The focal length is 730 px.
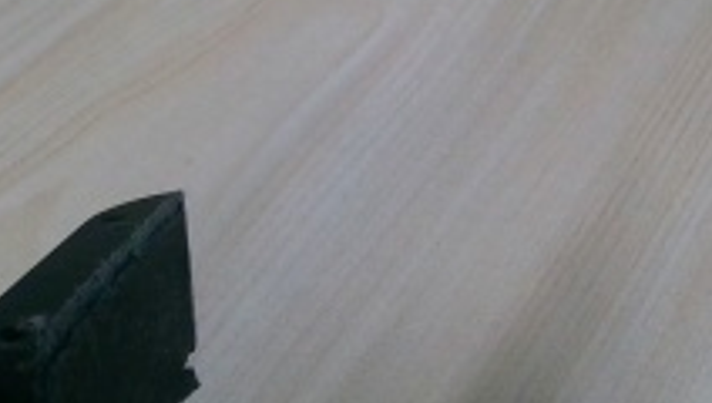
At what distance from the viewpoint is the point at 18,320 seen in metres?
0.068

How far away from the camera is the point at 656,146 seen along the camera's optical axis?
0.543 ft

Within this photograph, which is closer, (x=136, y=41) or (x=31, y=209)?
(x=31, y=209)

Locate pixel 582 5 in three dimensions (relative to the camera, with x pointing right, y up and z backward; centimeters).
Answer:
(6.0, 5.2, -18.6)

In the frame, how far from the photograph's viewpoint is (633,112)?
0.558 feet

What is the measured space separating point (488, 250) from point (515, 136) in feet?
0.099

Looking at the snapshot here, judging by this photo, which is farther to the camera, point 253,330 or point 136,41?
point 136,41

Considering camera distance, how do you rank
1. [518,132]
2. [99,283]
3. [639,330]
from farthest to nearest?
1. [518,132]
2. [639,330]
3. [99,283]

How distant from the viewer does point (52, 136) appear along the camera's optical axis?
17.0 cm

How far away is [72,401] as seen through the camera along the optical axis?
0.226 ft

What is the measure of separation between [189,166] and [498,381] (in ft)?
0.267

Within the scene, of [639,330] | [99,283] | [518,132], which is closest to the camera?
[99,283]

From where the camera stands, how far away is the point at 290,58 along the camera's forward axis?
0.588 feet

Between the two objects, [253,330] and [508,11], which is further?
[508,11]

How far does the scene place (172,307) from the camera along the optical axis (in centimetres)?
9.0

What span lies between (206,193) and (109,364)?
0.089 metres

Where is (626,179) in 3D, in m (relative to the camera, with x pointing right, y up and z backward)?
(0.062, 0.005, -0.162)

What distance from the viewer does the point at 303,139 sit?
168 millimetres

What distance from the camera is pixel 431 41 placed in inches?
7.14

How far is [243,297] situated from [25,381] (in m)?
0.086

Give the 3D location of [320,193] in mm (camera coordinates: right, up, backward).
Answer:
(-7, 2, -162)

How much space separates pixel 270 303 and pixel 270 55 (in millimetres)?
64

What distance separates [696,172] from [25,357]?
5.75 inches
